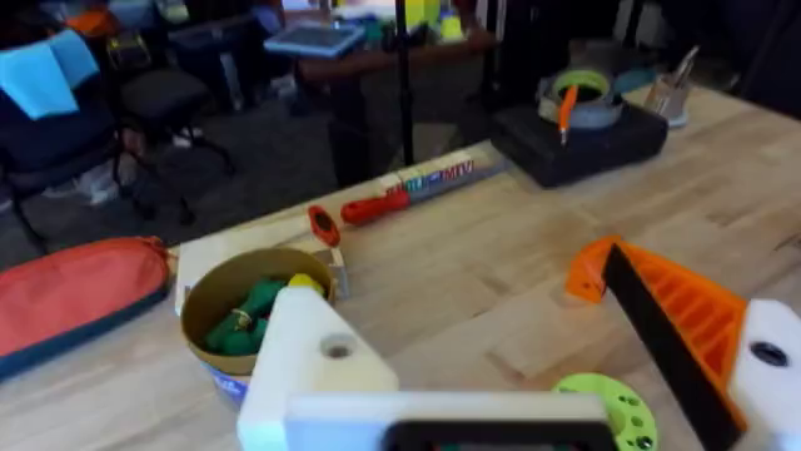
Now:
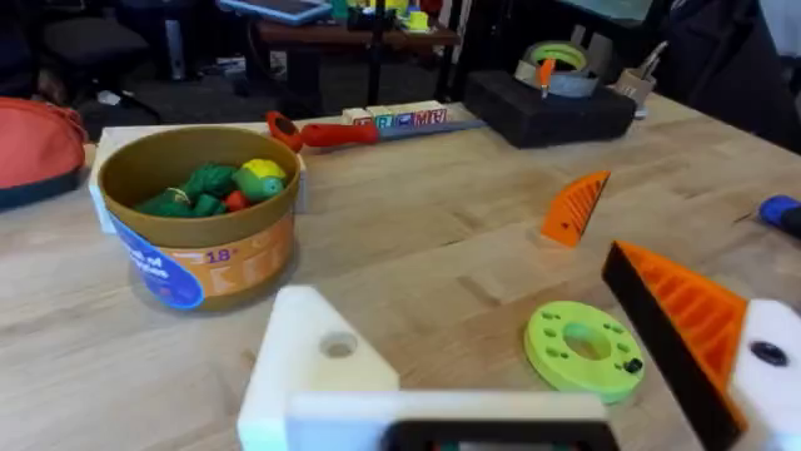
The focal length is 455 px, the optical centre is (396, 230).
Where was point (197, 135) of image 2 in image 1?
[249, 259]
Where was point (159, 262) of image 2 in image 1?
[232, 384]
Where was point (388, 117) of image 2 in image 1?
[418, 178]
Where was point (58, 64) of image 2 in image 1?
[136, 122]
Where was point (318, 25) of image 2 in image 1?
[355, 53]
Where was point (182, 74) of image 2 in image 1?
[242, 104]
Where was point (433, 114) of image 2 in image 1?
[461, 167]
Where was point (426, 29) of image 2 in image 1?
[459, 35]
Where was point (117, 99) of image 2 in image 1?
[189, 142]
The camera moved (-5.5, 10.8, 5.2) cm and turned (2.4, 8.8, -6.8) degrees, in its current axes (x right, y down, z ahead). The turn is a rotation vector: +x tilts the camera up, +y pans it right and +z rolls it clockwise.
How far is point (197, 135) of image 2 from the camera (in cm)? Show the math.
Match in image 1: (249, 259)
Lens distortion: small
With the camera's turn undone = (249, 259) rotated by (-2.4, -8.8, 6.8) degrees = (163, 258)
Parallax in y = 258 - 135 = 123 px
Pixels from centre = 258 - 230 = 28 px
Depth = (focal length * move down - pixels from centre * move ahead) / parallax = (455 * 10.8 - 28 * 5.2) / 123 = (4914 - 145.6) / 123 = 4768.4 / 123 = 38.8 cm
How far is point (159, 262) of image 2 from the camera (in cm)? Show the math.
Match in image 1: (232, 384)
Lens distortion: small
With the camera's turn undone = (232, 384) rotated by (-2.4, -8.8, 6.8) degrees = (124, 391)
Parallax in y = 391 - 262 = 129 px
Pixels from centre = 391 - 230 = 161 px
Depth = (focal length * move down - pixels from centre * move ahead) / parallax = (455 * 10.8 - 161 * 5.2) / 129 = (4914 - 837.2) / 129 = 4076.8 / 129 = 31.6 cm
